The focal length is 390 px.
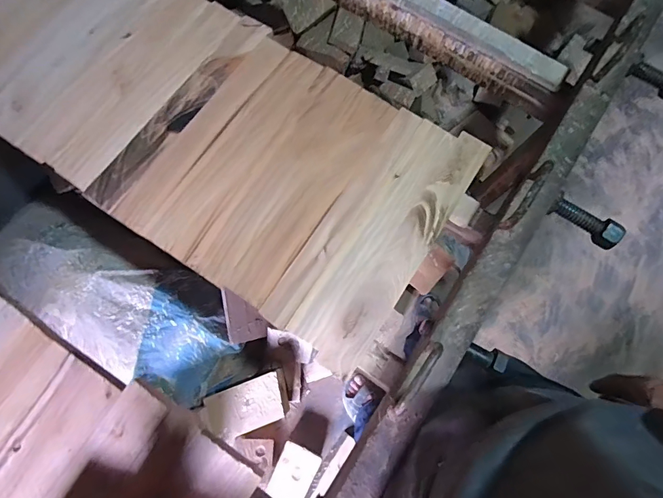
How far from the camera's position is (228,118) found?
27.32 inches

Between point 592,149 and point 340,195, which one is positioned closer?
point 340,195

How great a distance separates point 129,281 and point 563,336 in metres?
1.371

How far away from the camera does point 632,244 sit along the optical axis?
1.415m

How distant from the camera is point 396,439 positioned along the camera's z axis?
541 mm

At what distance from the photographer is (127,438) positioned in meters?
0.570

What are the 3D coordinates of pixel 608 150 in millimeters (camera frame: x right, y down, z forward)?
(1046, -372, 1485)

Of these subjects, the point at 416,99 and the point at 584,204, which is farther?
the point at 584,204

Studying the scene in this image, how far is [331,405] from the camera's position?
4.119 feet

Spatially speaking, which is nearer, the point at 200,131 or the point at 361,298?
the point at 361,298

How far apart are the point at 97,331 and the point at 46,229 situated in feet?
1.088

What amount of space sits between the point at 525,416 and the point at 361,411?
37.16 inches

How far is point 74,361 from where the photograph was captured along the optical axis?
597 millimetres

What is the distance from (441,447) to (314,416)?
2.957 ft

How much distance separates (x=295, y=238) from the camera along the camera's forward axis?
0.651 m

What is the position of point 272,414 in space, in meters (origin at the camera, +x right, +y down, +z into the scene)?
(-0.166, 0.463, 1.103)

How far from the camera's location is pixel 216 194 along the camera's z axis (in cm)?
67.3

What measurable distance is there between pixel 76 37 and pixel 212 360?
86.7 cm

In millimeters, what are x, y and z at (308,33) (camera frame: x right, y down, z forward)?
(-82, -761, 1388)

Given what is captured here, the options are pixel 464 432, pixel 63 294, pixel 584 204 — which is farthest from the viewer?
pixel 584 204

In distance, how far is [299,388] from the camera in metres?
1.243

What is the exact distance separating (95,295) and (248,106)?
0.669 m

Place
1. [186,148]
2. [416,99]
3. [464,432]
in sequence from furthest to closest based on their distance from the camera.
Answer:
[416,99] > [186,148] > [464,432]
